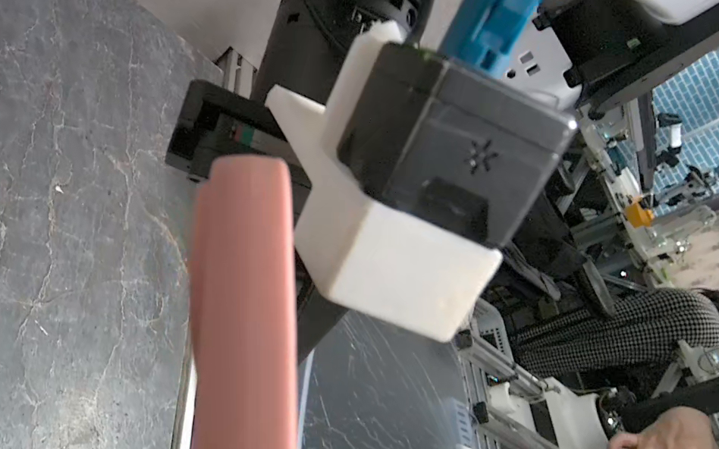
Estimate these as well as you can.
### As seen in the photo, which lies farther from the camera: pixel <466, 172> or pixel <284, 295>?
Pixel <466, 172>.

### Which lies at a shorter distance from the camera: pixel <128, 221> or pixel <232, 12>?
Pixel <128, 221>.

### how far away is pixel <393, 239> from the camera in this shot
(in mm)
92 millimeters.

